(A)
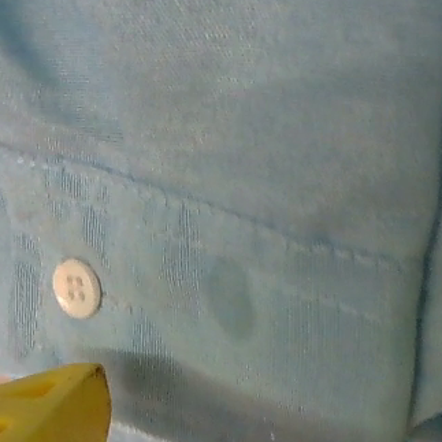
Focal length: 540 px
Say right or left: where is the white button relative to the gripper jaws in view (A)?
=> Left.
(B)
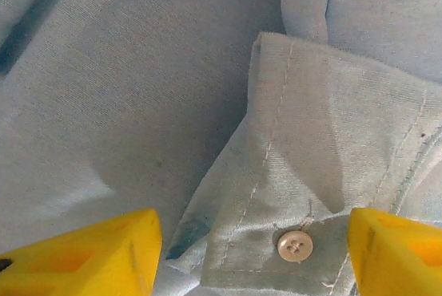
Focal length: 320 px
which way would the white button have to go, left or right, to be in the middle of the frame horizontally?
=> Left.
